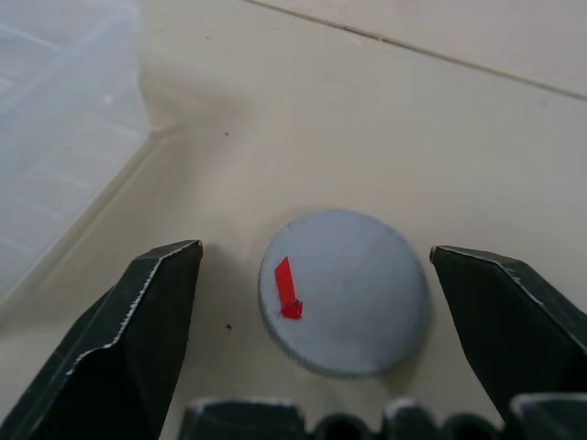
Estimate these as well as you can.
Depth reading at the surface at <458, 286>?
8.6 centimetres

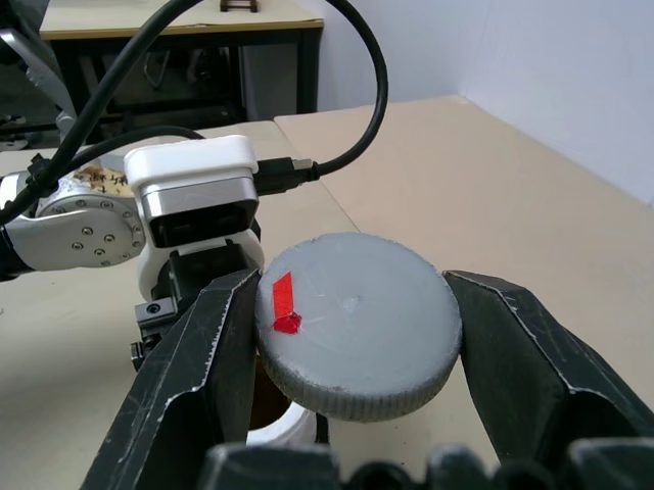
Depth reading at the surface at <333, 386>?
7.8 centimetres

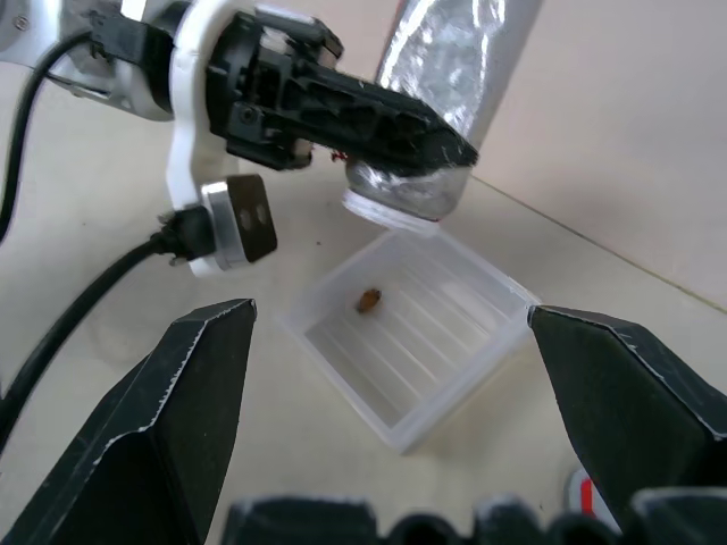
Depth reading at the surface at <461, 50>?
16.6 centimetres

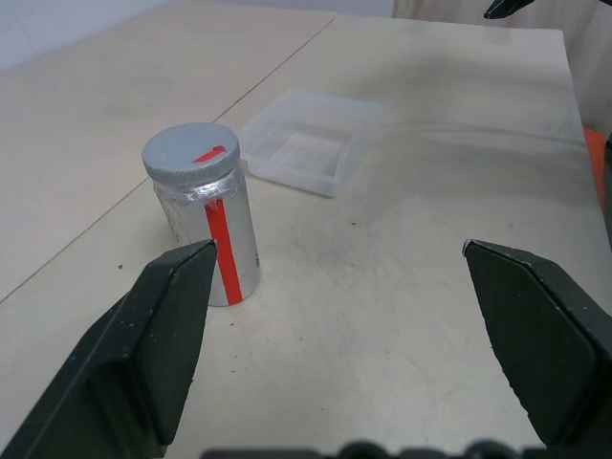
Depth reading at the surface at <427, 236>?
28.3 centimetres

